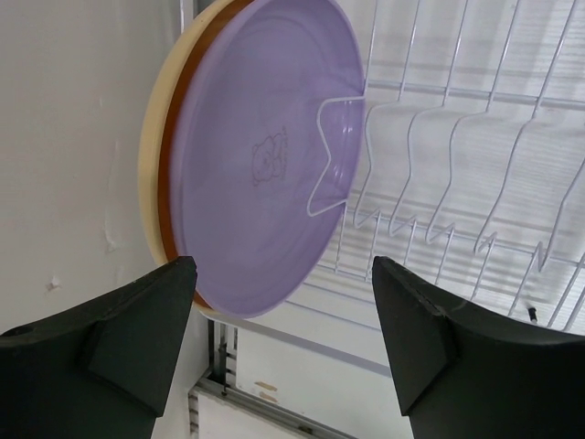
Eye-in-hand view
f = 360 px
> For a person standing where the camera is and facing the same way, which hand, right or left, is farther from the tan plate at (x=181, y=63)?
Right
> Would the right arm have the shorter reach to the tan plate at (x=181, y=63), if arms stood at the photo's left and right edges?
No
